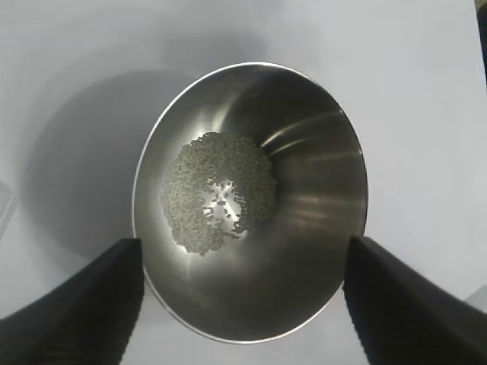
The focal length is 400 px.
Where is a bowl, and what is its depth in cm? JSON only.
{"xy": [251, 292], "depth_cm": 33.5}
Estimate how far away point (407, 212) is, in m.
0.514
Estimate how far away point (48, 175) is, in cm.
32.0
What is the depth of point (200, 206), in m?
0.363
